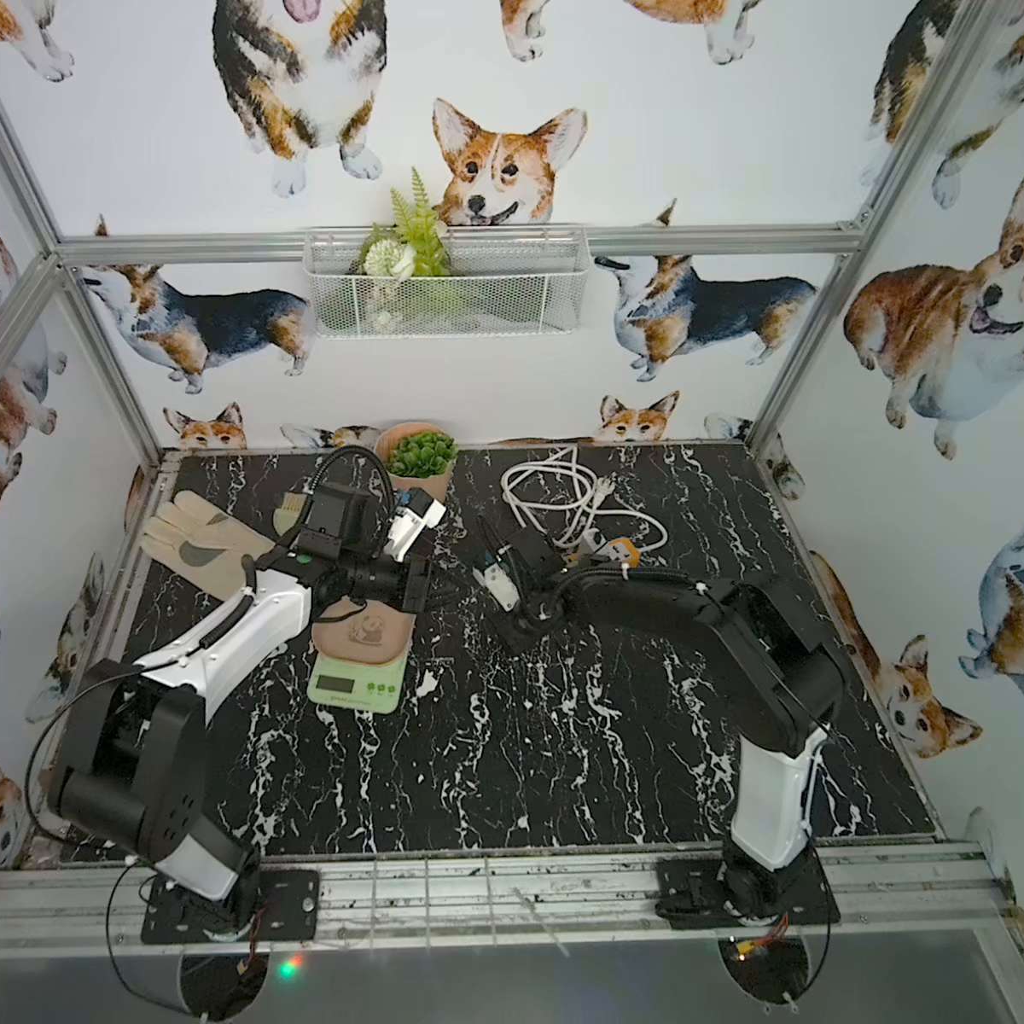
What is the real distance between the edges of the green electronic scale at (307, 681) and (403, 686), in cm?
13.9
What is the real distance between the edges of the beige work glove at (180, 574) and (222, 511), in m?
0.13
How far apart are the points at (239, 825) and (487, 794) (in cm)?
32.0
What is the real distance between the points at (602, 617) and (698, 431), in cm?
74.3
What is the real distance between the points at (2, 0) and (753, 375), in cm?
120.8
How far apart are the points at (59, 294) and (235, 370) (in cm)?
28.3
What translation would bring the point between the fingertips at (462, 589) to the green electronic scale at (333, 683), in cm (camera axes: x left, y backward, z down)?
18.0, -9.9, 14.8
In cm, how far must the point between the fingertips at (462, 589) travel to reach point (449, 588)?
2.0
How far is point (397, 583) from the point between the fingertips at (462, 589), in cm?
10.3
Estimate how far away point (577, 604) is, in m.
0.71
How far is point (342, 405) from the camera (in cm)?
121.8
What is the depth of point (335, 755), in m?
0.87
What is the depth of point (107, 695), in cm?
45.6
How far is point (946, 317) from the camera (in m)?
0.83
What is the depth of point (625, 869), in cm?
78.7
